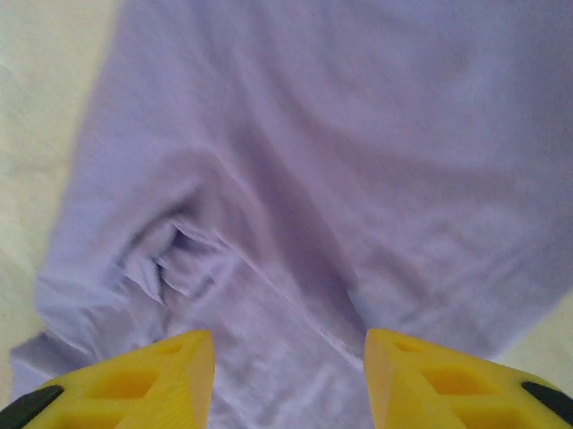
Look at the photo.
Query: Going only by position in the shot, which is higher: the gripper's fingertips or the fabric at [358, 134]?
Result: The fabric at [358, 134] is higher in the shot.
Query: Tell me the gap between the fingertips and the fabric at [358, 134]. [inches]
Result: Measured from the fingertips, the fabric at [358, 134] is 3.9 inches away.
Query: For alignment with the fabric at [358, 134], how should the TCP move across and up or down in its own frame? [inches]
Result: Aligning the claw with the fabric at [358, 134] in gripper coordinates takes 1.2 inches right and 1.4 inches up.
